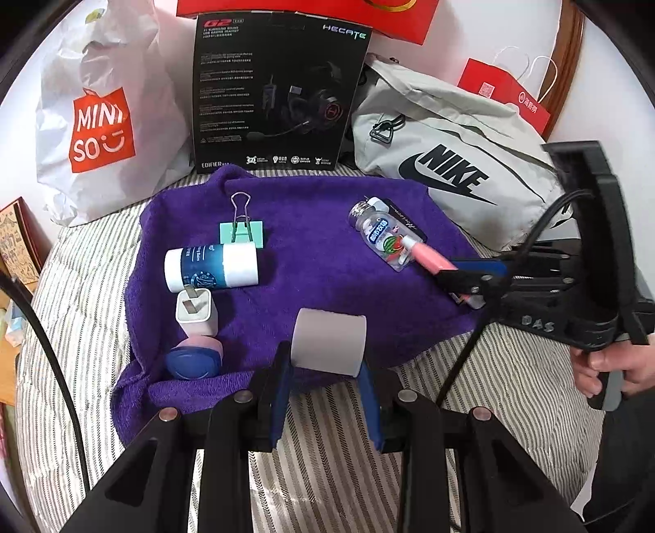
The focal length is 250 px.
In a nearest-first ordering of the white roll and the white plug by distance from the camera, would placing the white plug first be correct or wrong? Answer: wrong
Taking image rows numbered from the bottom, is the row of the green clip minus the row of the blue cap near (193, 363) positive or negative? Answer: positive
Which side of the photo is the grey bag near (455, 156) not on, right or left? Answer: left
